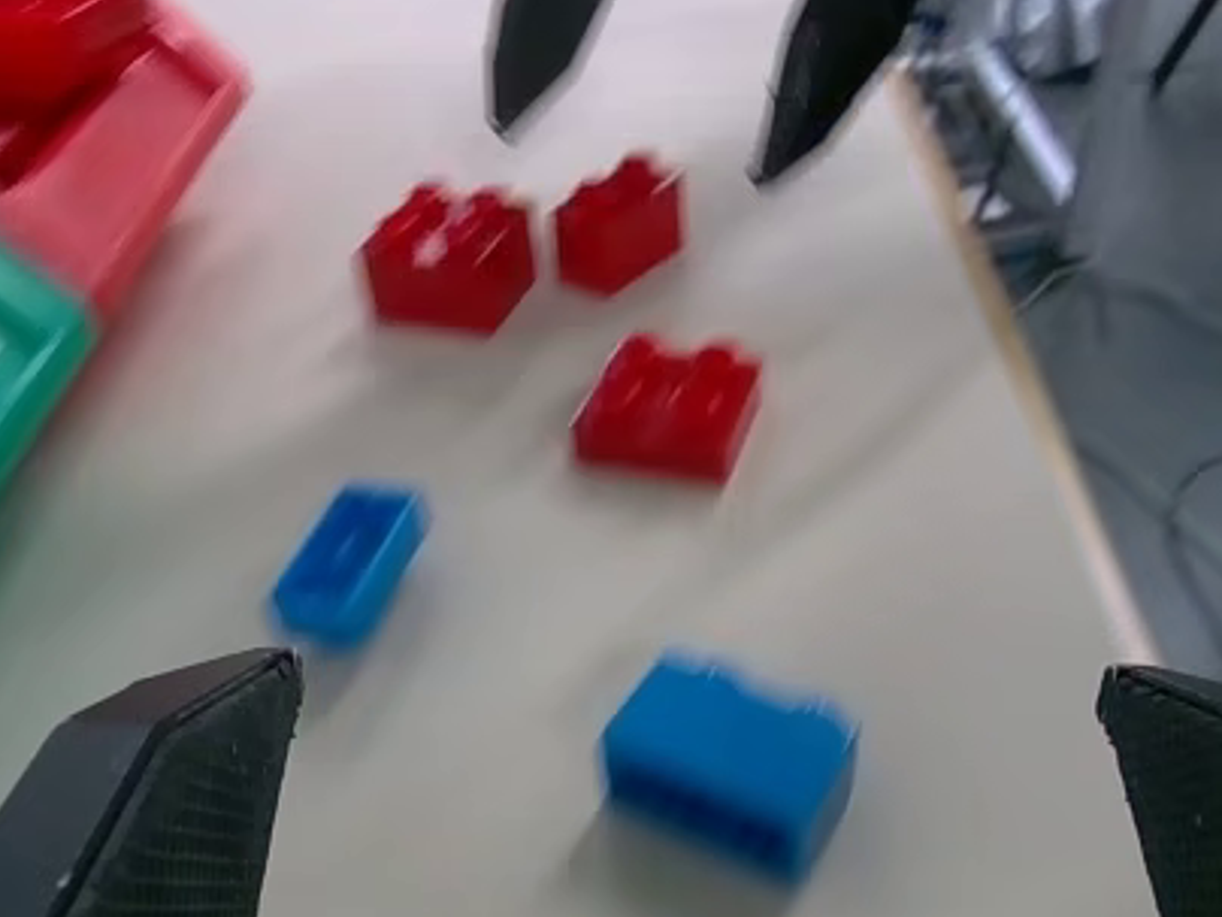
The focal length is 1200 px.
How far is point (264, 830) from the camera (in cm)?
9.3
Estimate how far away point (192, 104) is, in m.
0.312
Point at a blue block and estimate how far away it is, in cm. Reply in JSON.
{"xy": [727, 761], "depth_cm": 16.6}
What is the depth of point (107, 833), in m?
0.068
